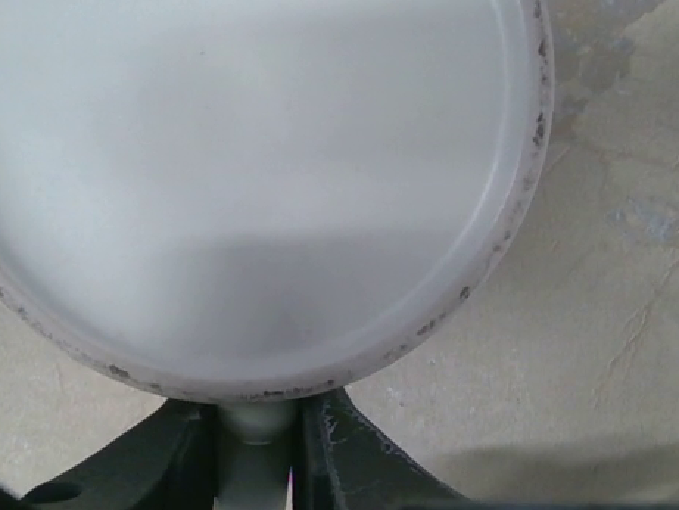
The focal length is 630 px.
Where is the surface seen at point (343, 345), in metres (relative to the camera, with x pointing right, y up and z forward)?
(0.001, -0.015, 0.104)

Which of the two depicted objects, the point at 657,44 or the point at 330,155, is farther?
the point at 657,44

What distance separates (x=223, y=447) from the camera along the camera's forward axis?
0.300ft

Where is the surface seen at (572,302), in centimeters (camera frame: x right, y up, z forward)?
(8.0, -1.7, 22.4)

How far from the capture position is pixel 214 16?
9.6 cm

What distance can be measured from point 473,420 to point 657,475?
0.242 ft

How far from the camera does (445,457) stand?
228 mm

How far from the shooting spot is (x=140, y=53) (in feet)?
0.313

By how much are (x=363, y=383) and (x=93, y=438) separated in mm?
96

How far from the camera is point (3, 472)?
0.698 ft

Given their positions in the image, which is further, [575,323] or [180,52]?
[575,323]

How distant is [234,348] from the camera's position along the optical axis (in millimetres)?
102

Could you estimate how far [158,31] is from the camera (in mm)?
95

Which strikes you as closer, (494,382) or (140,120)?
(140,120)

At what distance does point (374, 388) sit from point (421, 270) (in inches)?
4.96

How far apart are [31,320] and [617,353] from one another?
0.650 ft

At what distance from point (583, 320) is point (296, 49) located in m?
0.167

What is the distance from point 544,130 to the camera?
0.342ft

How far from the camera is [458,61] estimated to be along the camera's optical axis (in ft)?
0.328

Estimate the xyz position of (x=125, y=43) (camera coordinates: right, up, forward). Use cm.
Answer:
(-3.3, 3.2, 9.5)

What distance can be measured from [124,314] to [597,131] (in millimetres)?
175
